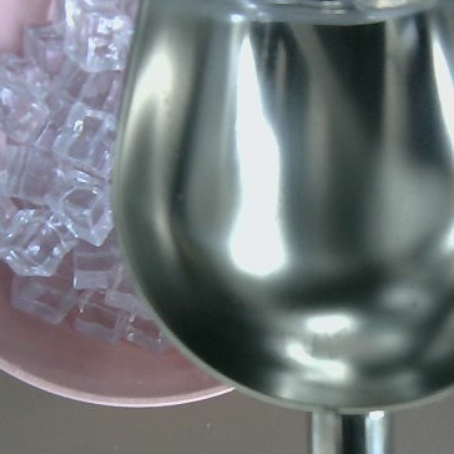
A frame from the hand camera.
Suppose the picture is shown in a mirror. Does the ice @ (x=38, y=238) then appear on the left? no
If someone blew on the ice from the side facing the middle of the photo, which way would it drift in the image, right or left? left
